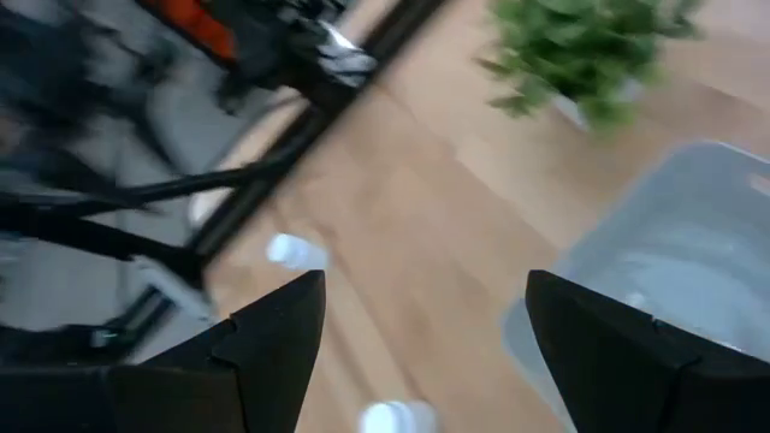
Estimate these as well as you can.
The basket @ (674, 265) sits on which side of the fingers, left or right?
Right
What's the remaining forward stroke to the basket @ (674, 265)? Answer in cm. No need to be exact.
17cm
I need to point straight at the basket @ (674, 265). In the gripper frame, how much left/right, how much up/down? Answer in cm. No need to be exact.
22cm to the right, 8cm down
